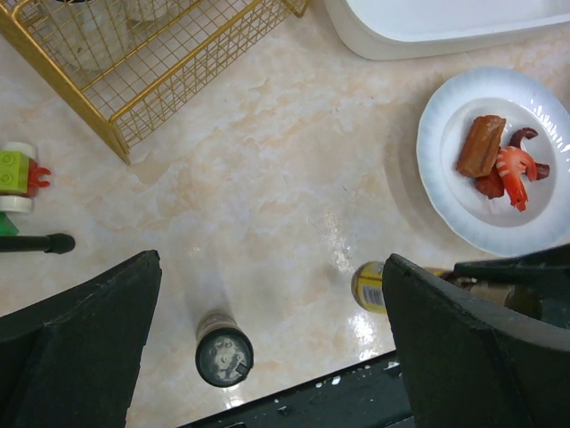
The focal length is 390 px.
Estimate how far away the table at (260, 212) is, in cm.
40.4
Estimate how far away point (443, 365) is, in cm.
9.6
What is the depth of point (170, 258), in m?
0.372
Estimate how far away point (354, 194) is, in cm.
41.6
